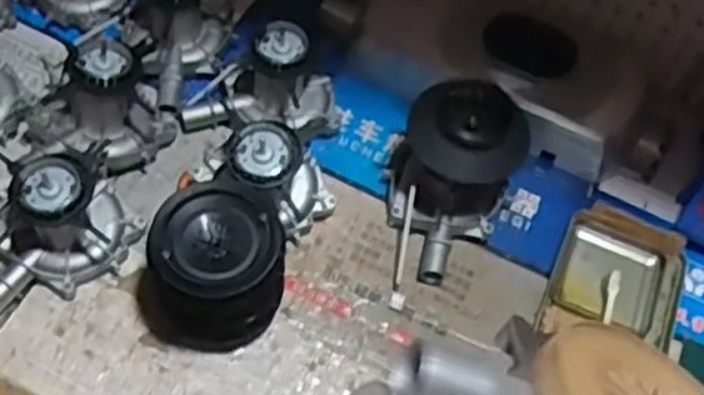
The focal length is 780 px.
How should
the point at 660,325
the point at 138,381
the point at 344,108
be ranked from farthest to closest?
the point at 344,108
the point at 660,325
the point at 138,381

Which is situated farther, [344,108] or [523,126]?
[344,108]

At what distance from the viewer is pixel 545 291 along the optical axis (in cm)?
75.5

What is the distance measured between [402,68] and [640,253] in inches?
12.24

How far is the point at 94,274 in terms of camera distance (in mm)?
704

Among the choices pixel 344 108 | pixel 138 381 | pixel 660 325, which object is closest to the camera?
pixel 138 381

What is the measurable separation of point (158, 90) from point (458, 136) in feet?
1.04

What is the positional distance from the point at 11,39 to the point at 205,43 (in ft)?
0.67

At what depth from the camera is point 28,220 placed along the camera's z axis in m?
0.64

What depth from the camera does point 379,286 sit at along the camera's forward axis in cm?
73.5

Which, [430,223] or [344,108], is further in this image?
[344,108]

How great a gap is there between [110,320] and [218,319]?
0.419 feet

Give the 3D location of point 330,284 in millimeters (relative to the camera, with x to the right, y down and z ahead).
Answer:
(-20, 82, 732)

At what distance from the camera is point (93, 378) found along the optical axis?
671 millimetres

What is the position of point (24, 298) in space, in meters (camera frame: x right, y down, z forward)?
(-0.295, 0.091, 0.699)

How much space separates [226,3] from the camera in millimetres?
866

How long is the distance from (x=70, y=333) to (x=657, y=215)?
0.58m

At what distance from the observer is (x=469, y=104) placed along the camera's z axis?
0.68m

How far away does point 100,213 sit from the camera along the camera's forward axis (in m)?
0.71

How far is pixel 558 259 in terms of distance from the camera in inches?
30.22

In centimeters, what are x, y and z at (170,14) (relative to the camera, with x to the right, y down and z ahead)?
(-18.0, -18.2, 77.4)

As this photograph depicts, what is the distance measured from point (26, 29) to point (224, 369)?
433mm
